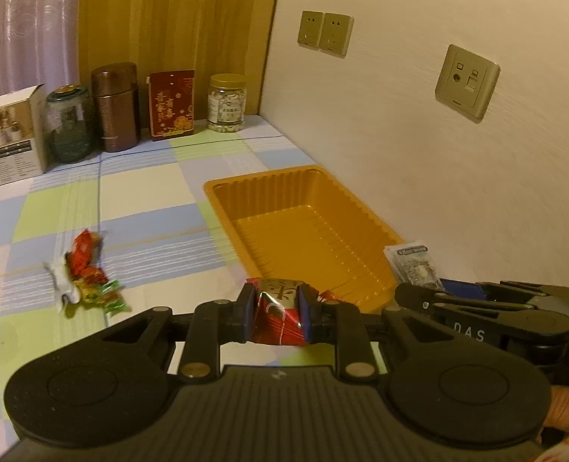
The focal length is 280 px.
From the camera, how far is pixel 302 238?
0.435 metres

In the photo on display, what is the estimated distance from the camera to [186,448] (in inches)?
1.44

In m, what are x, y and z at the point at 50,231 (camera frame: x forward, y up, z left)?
(0.346, -0.004, 0.389)

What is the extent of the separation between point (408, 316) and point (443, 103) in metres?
0.378

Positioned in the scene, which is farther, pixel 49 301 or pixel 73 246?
pixel 73 246

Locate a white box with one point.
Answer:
[17,134]

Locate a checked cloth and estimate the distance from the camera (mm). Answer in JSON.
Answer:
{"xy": [143, 202], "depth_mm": 440}

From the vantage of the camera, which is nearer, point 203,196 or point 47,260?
point 47,260

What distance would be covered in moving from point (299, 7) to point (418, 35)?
35.1 cm

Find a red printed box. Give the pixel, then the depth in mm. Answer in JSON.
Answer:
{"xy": [172, 103], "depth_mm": 558}

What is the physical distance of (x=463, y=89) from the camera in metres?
0.292

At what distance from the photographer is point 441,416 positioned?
0.136 ft

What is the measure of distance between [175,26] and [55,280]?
60.5cm

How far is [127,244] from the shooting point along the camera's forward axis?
0.367m

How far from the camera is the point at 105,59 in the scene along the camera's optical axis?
18.21 inches

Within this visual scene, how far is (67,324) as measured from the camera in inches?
9.95

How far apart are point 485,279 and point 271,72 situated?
27.98 inches

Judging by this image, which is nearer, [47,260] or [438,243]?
[47,260]

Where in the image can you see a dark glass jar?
[68,123]

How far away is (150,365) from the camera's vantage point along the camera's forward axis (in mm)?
58

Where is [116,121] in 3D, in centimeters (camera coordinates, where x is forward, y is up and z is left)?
(50.6, 24.1, 37.1)

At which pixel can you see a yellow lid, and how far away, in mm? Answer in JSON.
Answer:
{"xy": [228, 81], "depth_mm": 602}

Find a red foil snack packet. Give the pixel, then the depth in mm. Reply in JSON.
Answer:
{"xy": [278, 314], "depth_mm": 128}
